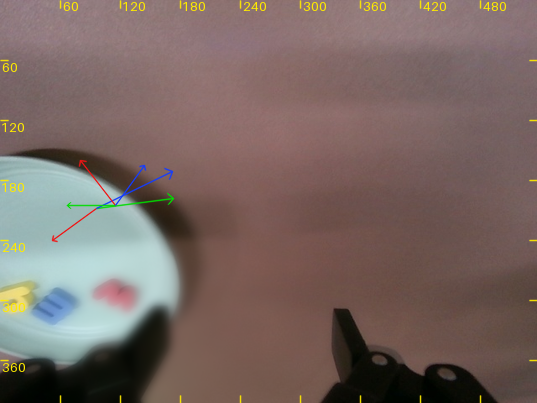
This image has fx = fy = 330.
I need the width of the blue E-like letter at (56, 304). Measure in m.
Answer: Approximately 0.025 m
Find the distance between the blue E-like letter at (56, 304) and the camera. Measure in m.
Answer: Approximately 0.285 m
